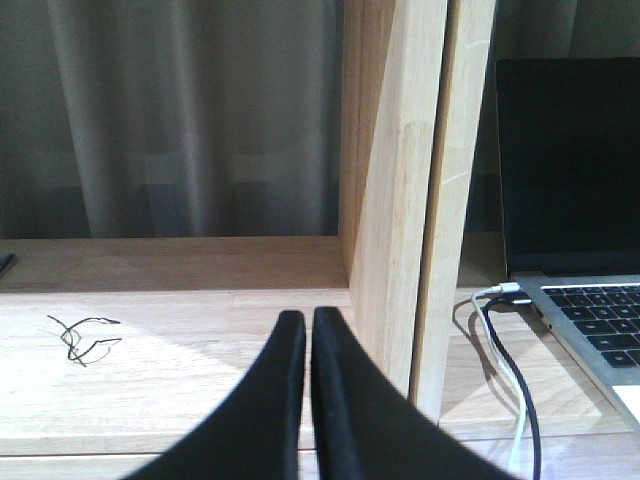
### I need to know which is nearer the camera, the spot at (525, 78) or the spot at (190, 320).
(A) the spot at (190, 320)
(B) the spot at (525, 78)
A

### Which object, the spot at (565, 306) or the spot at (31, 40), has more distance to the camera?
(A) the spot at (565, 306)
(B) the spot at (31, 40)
B

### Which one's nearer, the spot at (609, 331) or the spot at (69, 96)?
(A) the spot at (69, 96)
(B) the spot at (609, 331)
B

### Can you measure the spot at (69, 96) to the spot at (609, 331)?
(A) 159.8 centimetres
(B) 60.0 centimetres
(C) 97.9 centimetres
B

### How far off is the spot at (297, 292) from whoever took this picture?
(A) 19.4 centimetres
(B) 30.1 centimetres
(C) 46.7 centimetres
C

